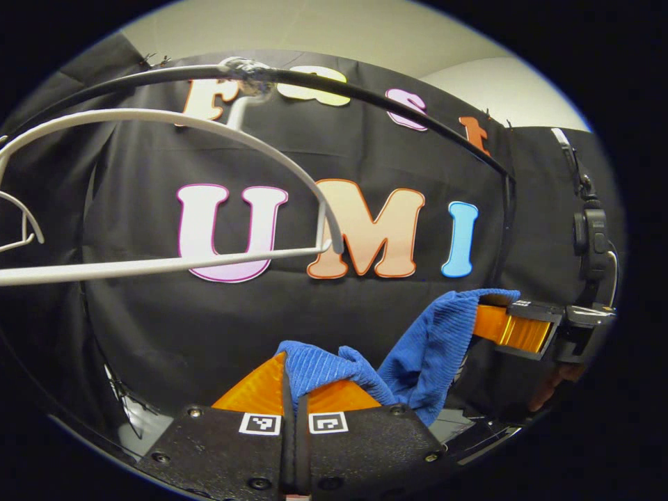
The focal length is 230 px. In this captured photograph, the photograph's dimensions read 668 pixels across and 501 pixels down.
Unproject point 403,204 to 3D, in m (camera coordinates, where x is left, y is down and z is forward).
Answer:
(-0.197, -0.141, 0.586)

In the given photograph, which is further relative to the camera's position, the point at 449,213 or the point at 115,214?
the point at 449,213

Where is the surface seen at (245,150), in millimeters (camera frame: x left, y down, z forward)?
(229, -314, 515)

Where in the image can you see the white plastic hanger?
(126,202)

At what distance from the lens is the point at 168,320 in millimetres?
465

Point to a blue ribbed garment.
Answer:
(412,355)

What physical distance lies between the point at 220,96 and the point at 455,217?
2.935 feet

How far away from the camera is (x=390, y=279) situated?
61.9cm

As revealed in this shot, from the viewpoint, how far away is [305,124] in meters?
0.530

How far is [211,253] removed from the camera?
51.3cm

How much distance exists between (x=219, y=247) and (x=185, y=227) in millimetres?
115

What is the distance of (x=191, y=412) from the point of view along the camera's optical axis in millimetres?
49

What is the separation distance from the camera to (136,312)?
1.400 ft

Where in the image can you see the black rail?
(379,101)

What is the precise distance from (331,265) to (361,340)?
285 millimetres

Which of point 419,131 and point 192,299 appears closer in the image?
point 192,299

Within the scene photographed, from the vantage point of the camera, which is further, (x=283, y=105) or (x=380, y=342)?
(x=380, y=342)

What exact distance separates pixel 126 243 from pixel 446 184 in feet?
3.328

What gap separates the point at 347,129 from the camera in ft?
1.790

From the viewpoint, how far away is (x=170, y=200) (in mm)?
473
